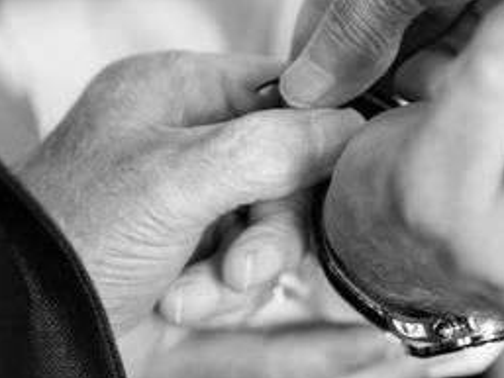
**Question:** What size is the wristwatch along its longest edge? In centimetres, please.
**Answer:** 7.0 cm

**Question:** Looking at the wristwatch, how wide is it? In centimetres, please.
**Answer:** 3.6 cm

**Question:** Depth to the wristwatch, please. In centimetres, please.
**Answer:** 53.4 cm

